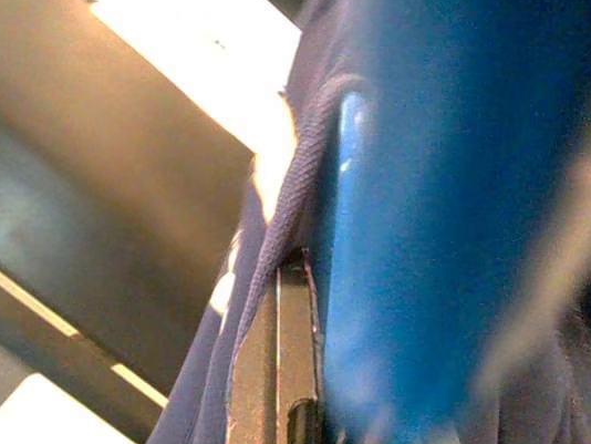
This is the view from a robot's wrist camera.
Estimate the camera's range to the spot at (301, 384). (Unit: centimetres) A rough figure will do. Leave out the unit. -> 7
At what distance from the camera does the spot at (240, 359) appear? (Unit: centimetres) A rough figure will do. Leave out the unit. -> 7
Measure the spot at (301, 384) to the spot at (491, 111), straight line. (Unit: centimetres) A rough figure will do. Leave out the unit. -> 5
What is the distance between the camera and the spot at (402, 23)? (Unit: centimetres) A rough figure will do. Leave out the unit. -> 7
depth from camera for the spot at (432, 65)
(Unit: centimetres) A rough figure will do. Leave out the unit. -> 7
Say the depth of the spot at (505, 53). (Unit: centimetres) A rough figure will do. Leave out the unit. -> 7
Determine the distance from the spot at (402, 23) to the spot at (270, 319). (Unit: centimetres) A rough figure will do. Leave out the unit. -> 5
